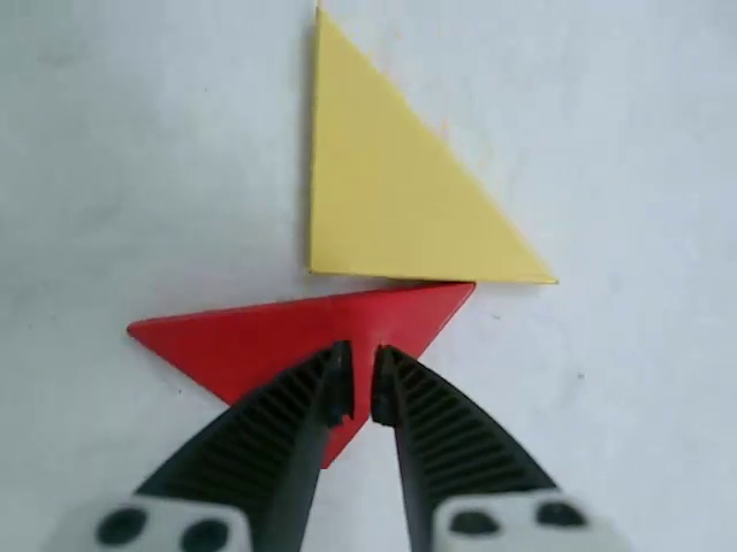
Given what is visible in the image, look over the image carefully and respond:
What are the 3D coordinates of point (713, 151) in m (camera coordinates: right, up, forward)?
(0.096, 0.032, 0.143)

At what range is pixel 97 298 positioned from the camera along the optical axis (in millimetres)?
145

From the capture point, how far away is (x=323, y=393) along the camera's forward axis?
0.111m

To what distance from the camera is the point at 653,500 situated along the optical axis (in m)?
0.163

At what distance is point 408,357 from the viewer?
119mm

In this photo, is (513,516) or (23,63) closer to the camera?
(513,516)

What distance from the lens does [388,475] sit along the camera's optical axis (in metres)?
0.160

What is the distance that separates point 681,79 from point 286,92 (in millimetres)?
105

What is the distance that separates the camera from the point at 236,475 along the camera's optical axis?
0.281 feet

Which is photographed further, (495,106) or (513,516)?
(495,106)

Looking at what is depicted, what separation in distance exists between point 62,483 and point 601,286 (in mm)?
169

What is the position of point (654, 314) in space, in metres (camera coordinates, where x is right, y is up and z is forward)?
(0.085, -0.013, 0.152)

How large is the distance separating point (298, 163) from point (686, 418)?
137 mm

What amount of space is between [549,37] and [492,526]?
11.9 cm

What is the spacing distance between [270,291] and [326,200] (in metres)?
0.031

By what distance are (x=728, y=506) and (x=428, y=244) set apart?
129 mm

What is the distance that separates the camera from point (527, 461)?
0.289ft

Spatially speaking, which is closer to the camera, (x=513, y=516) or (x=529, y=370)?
(x=513, y=516)

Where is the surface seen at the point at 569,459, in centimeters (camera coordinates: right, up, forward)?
(6.2, -5.7, 15.7)

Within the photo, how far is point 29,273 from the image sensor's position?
14.4cm

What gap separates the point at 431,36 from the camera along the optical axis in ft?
0.446
